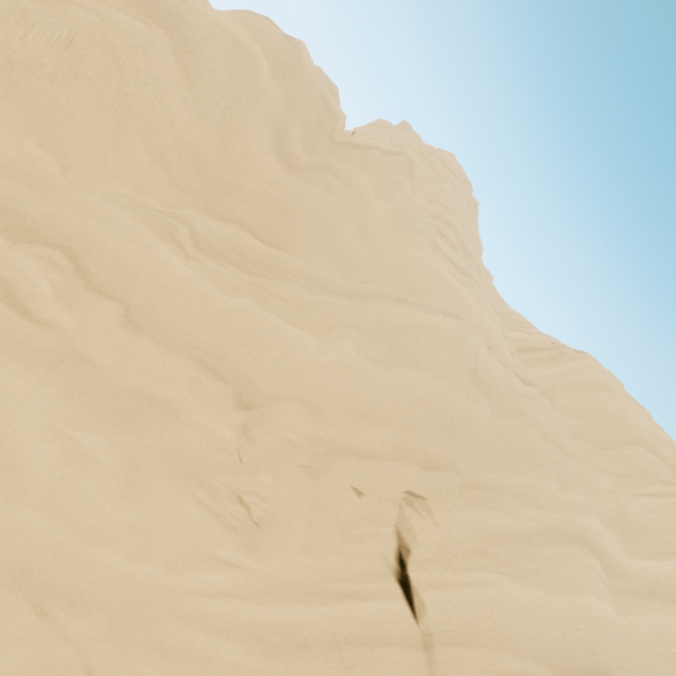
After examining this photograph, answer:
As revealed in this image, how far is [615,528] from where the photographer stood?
8.62 m

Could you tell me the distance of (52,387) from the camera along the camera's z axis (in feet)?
17.9

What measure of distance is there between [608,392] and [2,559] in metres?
14.8

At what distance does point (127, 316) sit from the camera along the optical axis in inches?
240

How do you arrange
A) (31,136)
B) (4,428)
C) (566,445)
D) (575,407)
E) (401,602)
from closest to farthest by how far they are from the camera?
(4,428)
(31,136)
(401,602)
(566,445)
(575,407)

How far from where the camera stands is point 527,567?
7.61m

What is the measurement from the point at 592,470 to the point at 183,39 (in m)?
13.9

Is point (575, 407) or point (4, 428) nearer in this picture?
point (4, 428)

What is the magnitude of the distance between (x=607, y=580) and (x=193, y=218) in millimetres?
12677

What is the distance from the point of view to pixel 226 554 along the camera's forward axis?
7141 mm

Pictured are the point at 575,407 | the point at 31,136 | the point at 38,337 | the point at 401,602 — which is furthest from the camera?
the point at 575,407

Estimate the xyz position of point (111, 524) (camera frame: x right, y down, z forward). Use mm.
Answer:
(-3915, 3221, 5840)

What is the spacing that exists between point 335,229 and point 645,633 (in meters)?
11.8

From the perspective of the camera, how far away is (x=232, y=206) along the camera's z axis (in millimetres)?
7863

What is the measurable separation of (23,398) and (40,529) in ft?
6.62

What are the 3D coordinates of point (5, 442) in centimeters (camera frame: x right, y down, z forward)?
(-493, 154, 502)

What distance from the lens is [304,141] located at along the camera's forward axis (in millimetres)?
8133

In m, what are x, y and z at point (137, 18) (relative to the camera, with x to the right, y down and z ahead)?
(-3.71, -5.92, 6.26)

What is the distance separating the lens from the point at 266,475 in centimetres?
707

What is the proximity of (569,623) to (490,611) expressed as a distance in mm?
1784

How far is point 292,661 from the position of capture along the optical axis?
722 cm

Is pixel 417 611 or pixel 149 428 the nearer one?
pixel 149 428

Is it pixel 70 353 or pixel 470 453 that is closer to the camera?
pixel 70 353
